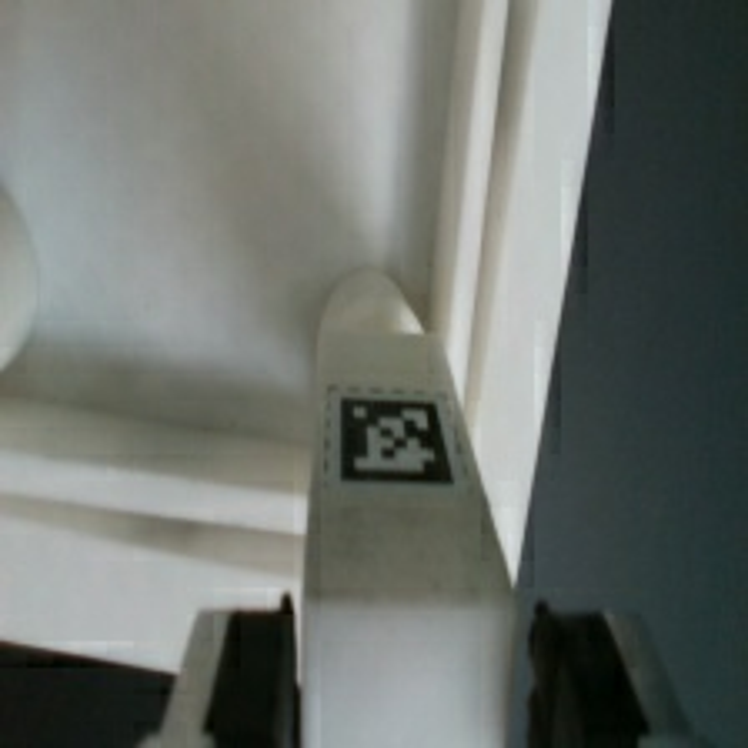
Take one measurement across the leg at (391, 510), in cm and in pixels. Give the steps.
True size ~ 2.9 cm
Edges: (312, 510), (485, 510)
Size in pixels = 485 - 312 = 173 px
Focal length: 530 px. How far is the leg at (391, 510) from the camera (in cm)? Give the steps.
Distance from the camera = focal length * true size / size in pixels = 530 * 2.9 / 173 = 8.9 cm
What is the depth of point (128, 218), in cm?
15.7
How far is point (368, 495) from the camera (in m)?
0.09
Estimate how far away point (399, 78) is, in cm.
16.5
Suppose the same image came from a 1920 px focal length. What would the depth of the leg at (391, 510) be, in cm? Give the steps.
Distance from the camera = focal length * true size / size in pixels = 1920 * 2.9 / 173 = 32.2 cm
